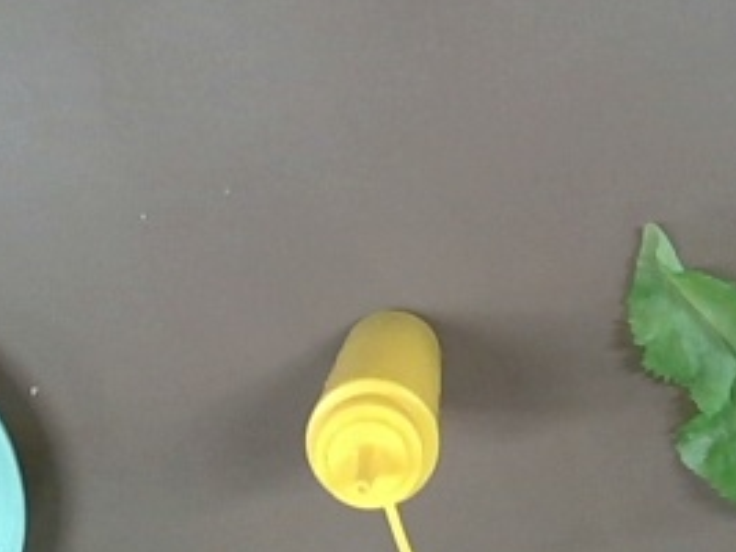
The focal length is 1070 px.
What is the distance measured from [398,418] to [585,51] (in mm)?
211

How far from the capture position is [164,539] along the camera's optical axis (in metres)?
0.546

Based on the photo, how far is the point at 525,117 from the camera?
49.4cm

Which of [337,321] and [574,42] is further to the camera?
[337,321]

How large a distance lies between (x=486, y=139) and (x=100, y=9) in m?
0.192

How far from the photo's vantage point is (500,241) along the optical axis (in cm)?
50.5

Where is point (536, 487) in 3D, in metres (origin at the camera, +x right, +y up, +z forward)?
(0.082, -0.103, 0.525)

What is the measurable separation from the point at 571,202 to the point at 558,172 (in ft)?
0.051

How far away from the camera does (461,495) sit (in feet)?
1.735

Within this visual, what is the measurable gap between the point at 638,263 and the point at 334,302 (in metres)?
0.144

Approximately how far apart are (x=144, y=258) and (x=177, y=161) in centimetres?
5.0

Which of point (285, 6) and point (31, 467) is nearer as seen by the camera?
point (285, 6)

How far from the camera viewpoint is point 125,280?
523mm

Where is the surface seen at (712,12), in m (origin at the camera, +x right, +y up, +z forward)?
(0.156, 0.119, 0.479)

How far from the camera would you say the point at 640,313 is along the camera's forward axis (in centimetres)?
50.1

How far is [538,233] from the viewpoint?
1.650 feet

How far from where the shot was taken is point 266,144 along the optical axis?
1.659ft

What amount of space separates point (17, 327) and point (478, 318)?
0.748ft

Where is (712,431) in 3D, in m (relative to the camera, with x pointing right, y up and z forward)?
(0.162, -0.073, 0.505)

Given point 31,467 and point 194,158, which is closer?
point 194,158

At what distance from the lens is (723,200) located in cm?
49.3
